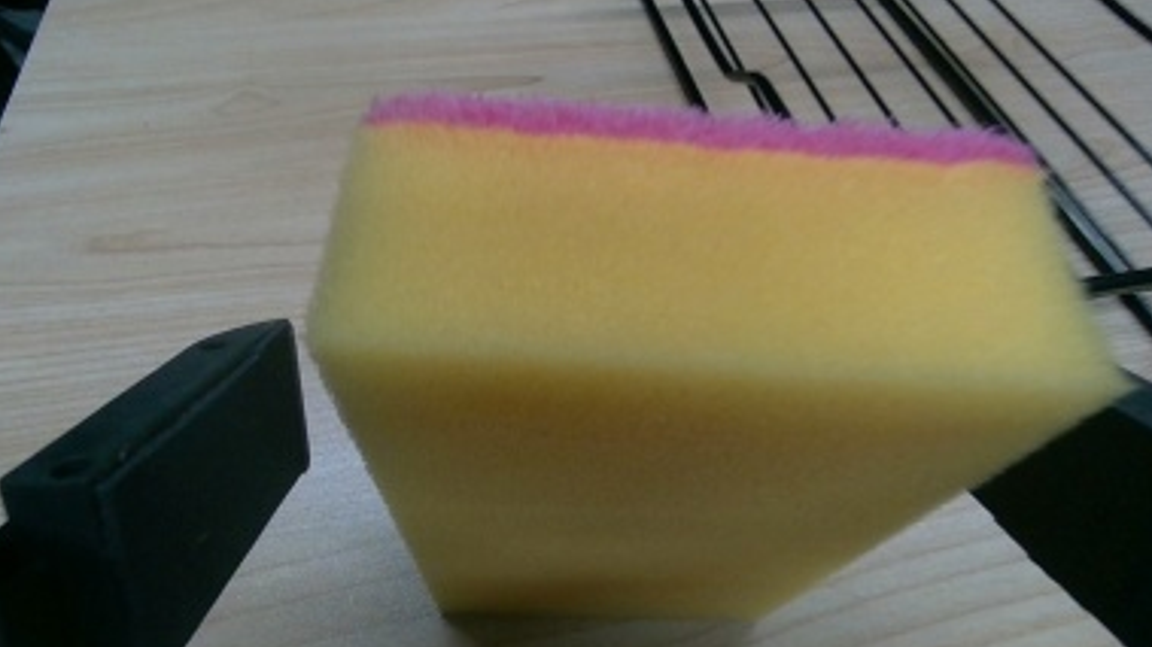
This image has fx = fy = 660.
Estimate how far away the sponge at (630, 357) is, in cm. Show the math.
Physical size ≈ 6.2 cm
Edges: (314, 353), (1113, 365)
Size in the image = sqrt((1113 - 314)^2 + (365 - 353)^2) = 799 px
Depth = focal length * physical size / size in the image = 660 * 6.2 / 799 = 5.1 cm
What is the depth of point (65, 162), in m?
0.20
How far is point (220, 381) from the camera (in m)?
0.07
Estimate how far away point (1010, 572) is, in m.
0.15
